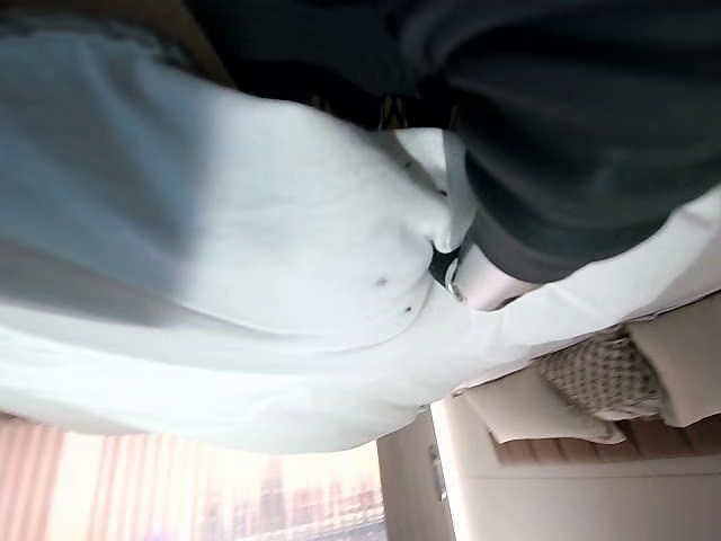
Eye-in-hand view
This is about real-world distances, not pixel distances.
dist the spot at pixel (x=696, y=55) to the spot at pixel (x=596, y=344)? 105 centimeters.
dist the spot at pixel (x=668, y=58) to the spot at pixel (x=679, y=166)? 5 centimeters.
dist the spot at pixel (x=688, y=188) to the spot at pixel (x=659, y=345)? 98 centimeters.
